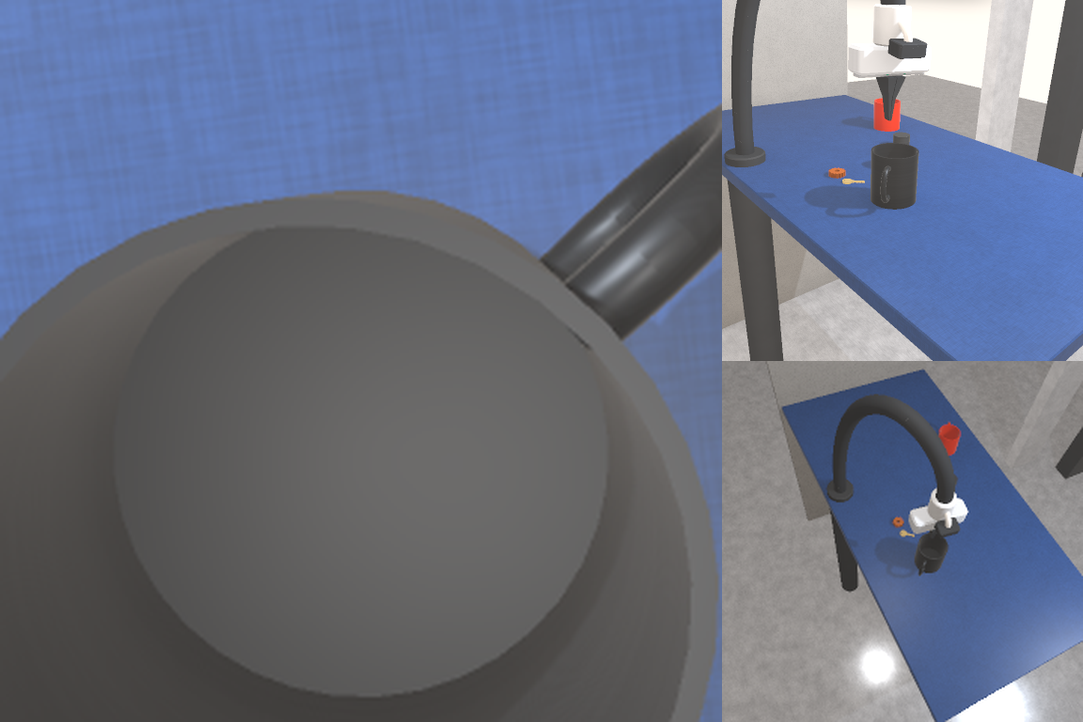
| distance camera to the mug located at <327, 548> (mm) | 280 |
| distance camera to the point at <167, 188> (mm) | 279 |
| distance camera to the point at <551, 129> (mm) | 274 |
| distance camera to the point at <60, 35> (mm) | 277 |
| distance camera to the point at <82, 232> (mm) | 280 |
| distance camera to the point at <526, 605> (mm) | 279 |
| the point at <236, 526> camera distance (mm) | 280 |
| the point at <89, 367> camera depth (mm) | 238 |
